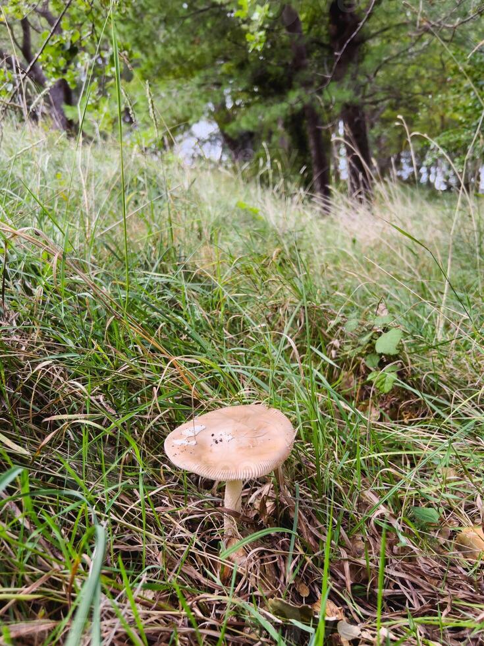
(1) Compute the depth of the mushroom at [232, 449] in camera coordinates. Give it in inches. Reply in plain English.
Solution: The distance between the lens and the mushroom at [232, 449] is 12in.
(2) How far is the curled dry leaf at [304, 610] from me, looking through this camera in inches? Reply in plain English.
Solution: Relative to the camera, the curled dry leaf at [304, 610] sits at a depth of 12in.
(3) What's the camera depth reading for the mushroom stem in inches? Reply in plain English.
Solution: The distance from the camera to the mushroom stem comes out to 13in.
(4) Which has more distance from the camera: the spot at [318, 503] or the spot at [439, 380]? Reply in plain English.
Solution: When the spot at [439, 380] and the spot at [318, 503] are compared by camera distance, the farther is the spot at [439, 380].
(5) Would you say the spot at [196, 330] or the spot at [160, 532] is farther from the camera? Reply in plain English.
Solution: Seen from the camera, of the spot at [196, 330] and the spot at [160, 532] the further one is the spot at [196, 330].
(6) Roughly how far is the spot at [318, 503] from the curled dry leaf at [304, 610] in the actual scene in inches? Reply in plain English.
Solution: The direct distance between the spot at [318, 503] and the curled dry leaf at [304, 610] works out to 3in.
(7) Please give distance of the mushroom stem at [232, 505] from the mushroom at [232, 449]. Give it in inches. Reply in plain English.
Solution: distance from the mushroom stem at [232, 505] to the mushroom at [232, 449] is roughly 2in
